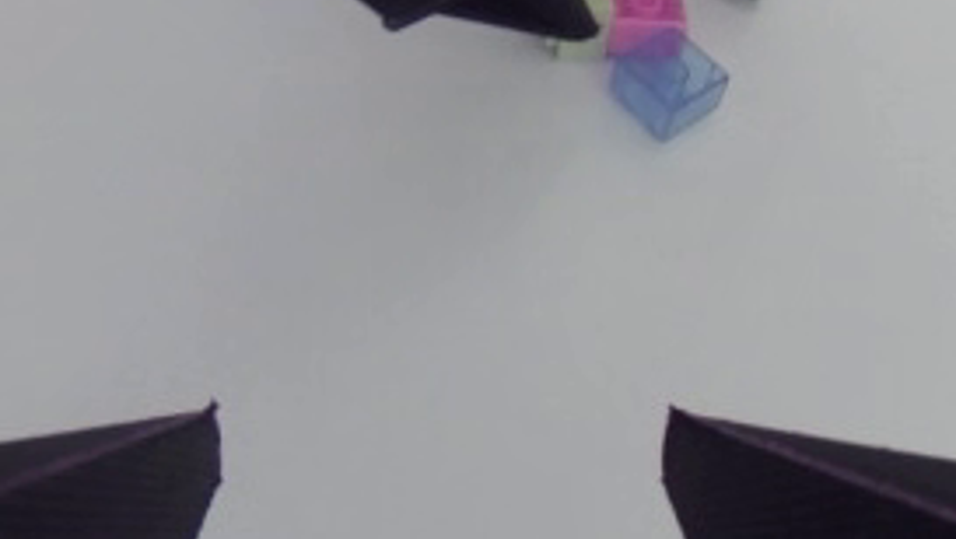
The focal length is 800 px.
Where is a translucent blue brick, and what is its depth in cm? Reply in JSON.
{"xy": [667, 78], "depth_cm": 28.2}
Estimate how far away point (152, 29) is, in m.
0.331
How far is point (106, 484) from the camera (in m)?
0.076
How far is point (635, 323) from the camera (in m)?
0.257
